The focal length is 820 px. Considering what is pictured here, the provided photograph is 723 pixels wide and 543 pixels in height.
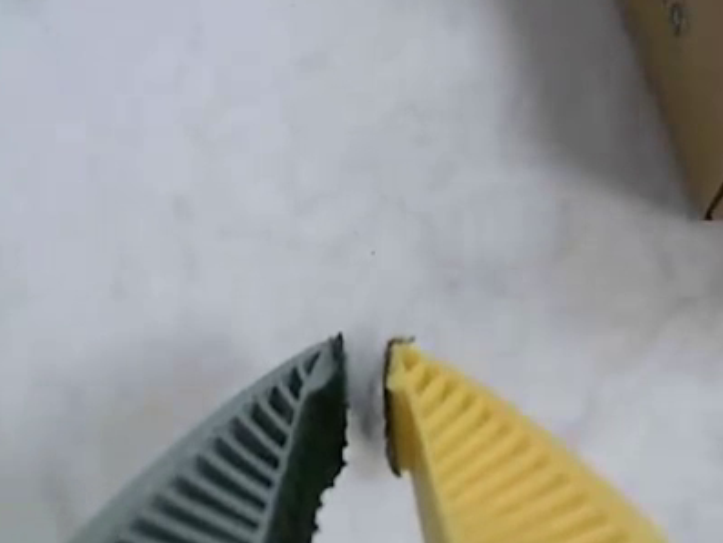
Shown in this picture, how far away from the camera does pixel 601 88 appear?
202 mm

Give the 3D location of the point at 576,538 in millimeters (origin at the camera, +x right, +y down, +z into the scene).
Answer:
(23, 28, 89)

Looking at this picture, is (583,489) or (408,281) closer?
(583,489)

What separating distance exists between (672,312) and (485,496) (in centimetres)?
9.7

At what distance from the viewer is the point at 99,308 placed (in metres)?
0.19

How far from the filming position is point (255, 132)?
20.4 centimetres

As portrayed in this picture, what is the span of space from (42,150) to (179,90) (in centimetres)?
3.6

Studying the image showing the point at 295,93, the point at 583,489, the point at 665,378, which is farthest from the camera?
the point at 295,93

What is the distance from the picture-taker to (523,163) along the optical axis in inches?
7.66

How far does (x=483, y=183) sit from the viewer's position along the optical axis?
0.19 metres

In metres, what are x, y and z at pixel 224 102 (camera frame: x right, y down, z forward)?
(-0.035, -0.043, 0.209)

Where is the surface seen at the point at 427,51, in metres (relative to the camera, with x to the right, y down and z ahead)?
(0.017, -0.057, 0.211)

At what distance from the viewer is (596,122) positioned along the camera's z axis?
19.8cm

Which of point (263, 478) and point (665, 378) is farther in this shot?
point (665, 378)

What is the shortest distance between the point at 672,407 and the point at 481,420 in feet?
0.24

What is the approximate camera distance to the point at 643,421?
6.58 inches

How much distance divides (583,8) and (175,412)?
0.474 ft

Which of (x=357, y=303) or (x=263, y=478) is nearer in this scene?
(x=263, y=478)

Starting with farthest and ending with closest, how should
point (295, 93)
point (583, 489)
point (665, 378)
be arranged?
1. point (295, 93)
2. point (665, 378)
3. point (583, 489)

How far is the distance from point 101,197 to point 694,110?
0.14 m

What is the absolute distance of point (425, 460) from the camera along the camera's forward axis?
107 mm

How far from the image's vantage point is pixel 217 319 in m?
0.18
